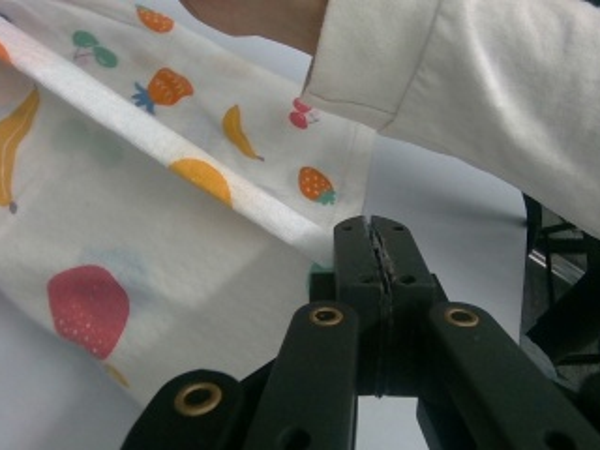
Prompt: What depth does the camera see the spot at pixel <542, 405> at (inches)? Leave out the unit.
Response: 2.0

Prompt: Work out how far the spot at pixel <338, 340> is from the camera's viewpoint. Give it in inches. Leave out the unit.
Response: 2.6

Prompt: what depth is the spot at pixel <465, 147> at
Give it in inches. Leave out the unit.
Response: 7.5

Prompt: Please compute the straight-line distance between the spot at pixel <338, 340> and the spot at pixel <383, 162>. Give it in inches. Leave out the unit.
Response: 9.3

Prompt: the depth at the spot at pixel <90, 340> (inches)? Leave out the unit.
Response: 6.1

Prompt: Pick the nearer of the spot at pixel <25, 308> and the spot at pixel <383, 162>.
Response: spot at pixel <25, 308>

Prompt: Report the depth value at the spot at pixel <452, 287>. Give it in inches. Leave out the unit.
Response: 9.6

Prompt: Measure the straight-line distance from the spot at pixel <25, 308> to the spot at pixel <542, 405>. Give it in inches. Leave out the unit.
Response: 6.7

